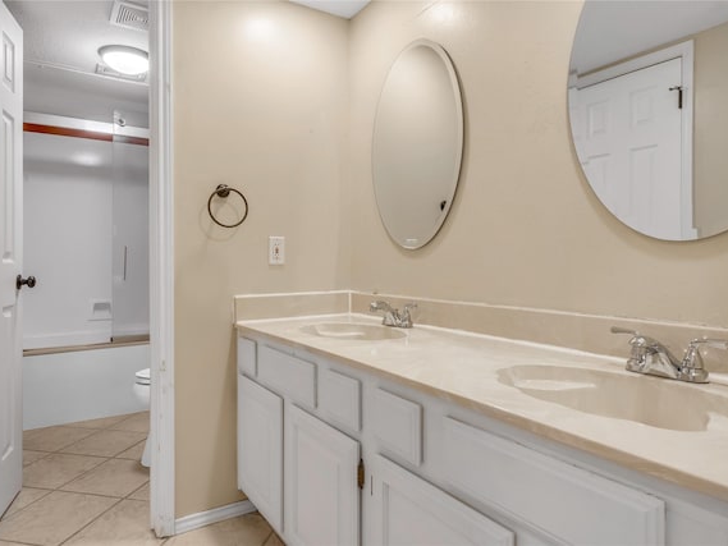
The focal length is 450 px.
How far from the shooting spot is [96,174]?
11.8ft

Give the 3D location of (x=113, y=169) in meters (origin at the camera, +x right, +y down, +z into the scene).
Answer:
(-1.98, -0.82, 3.49)

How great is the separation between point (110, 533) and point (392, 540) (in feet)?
4.23

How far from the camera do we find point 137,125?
3.53 m

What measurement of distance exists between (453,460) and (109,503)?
1757mm

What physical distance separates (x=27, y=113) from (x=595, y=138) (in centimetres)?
387

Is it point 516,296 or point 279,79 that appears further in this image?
point 279,79

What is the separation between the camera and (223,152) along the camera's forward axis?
1794 mm

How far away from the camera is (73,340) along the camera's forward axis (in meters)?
3.49

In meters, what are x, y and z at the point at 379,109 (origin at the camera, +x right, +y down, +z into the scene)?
(0.06, -0.70, 1.93)

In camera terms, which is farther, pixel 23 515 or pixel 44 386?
pixel 44 386

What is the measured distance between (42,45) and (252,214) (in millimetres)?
1768

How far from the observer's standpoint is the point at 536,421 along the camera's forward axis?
68 centimetres

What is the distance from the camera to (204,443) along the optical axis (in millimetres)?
1767

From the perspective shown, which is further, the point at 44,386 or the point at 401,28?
the point at 44,386

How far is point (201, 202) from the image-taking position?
175 centimetres

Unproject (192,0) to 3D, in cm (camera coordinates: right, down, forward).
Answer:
(-66, -105, 171)

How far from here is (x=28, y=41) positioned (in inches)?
94.9

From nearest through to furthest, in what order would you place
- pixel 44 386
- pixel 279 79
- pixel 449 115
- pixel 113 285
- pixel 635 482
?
pixel 635 482, pixel 449 115, pixel 279 79, pixel 44 386, pixel 113 285

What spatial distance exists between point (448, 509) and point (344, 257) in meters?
1.38

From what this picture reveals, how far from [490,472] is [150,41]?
184 centimetres

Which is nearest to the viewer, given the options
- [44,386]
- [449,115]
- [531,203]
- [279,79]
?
[531,203]

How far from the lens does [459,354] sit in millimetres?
1168
